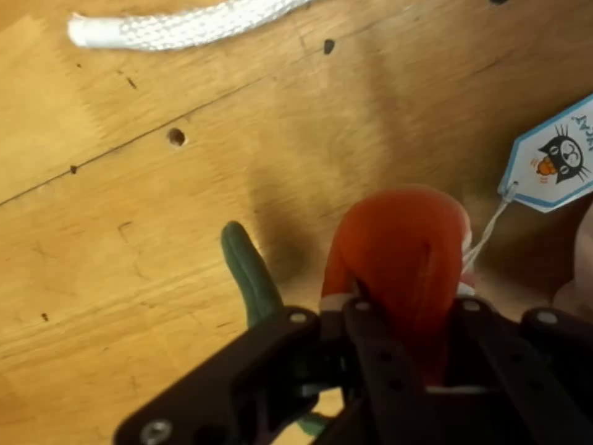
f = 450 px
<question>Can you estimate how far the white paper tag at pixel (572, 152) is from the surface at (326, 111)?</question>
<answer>They're about 104 millimetres apart.</answer>
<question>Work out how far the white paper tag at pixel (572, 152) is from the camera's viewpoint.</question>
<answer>Roughly 183 millimetres from the viewpoint.</answer>
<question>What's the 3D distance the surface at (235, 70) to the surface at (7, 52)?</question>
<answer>Roughly 128 millimetres.</answer>
